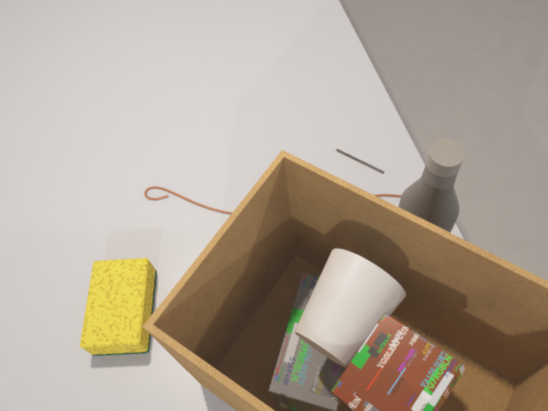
Q: Of the cup at [347, 306] and the sponge at [119, 307], which is a longer way from the camera?
A: sponge
Q: Give me the depth of point [255, 330]. (Unit: centimetres)
A: 62.7
Q: What's the depth to the box at [397, 372], in centimetres?
A: 42.9
Q: Kindly provide the distance between the cup at [347, 306] and the sponge at [119, 307]. (Unit: centimetres)
A: 30.1
Q: What is the distance between the camera and point [395, 14], in centimetres?
A: 184.0
